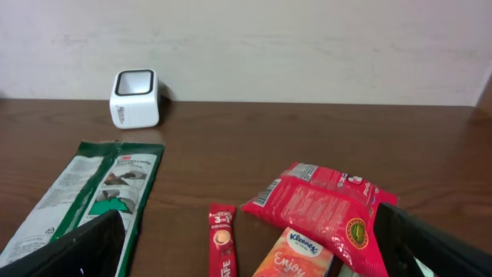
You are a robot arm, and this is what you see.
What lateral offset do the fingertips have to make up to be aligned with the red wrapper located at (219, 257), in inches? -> left by 1.0
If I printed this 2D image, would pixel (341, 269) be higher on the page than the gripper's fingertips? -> no
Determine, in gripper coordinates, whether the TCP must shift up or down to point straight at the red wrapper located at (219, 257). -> down
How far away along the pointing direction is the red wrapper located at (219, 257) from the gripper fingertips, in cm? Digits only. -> 10.7
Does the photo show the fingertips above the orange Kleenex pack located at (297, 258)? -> yes
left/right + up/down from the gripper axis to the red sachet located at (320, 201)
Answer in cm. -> right by 8.4, down by 10.7
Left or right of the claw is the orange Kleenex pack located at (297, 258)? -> right
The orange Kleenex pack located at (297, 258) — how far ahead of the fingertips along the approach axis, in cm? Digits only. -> 9.2
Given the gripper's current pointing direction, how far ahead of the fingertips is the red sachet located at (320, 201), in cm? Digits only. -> 15.0
